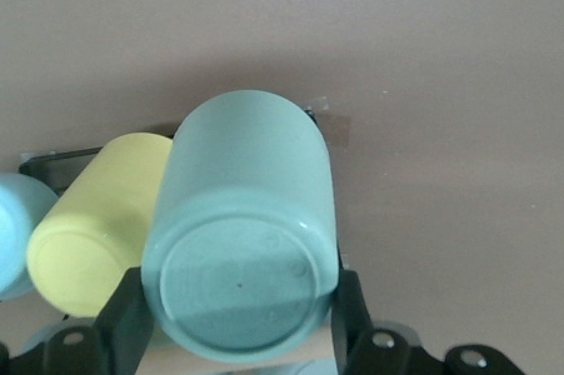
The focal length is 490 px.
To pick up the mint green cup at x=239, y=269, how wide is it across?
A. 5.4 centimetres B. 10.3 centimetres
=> A
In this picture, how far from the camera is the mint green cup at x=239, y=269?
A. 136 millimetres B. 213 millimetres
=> A
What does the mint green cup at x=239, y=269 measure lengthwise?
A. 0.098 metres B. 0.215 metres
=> A
